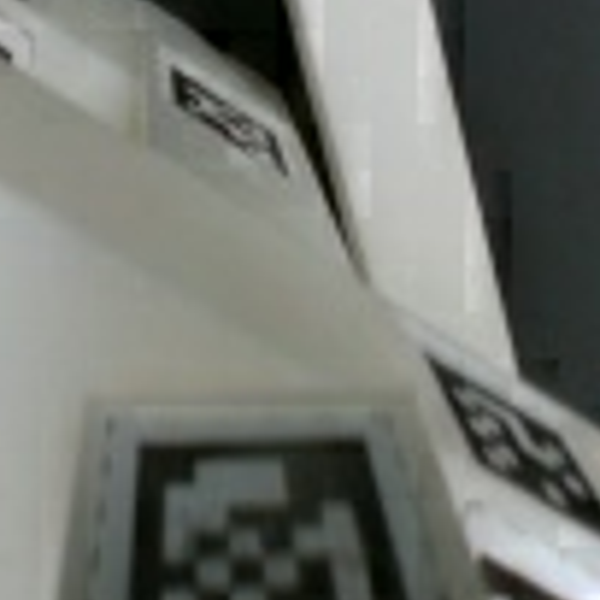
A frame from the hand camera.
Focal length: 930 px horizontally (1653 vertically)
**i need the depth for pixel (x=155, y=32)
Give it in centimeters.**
16.7

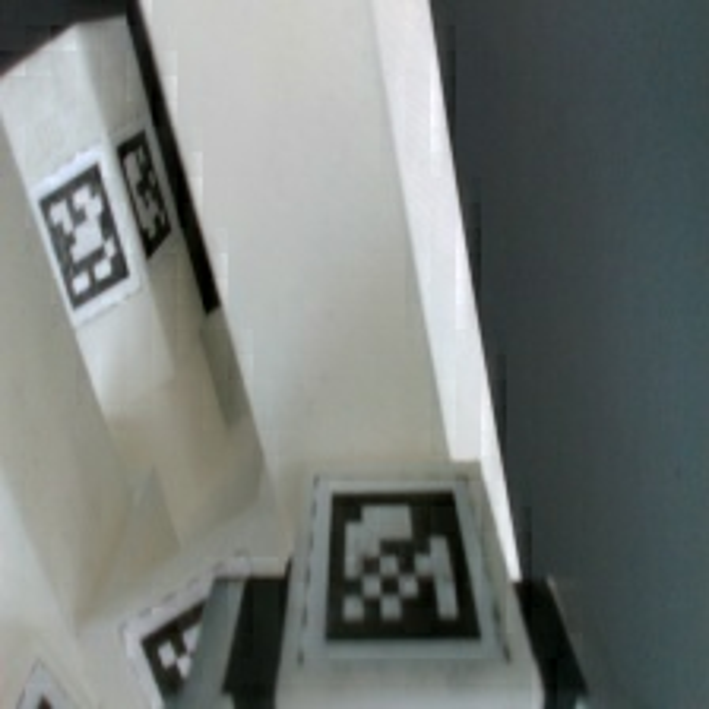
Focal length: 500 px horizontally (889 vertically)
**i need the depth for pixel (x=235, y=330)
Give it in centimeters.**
8.2

